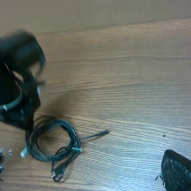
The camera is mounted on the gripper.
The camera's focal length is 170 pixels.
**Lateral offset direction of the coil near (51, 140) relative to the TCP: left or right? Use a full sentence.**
With respect to the fingers, the coil near (51, 140) is located on the left.

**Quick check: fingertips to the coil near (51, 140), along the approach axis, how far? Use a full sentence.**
The axial distance from the jaws to the coil near (51, 140) is 32.2 centimeters.

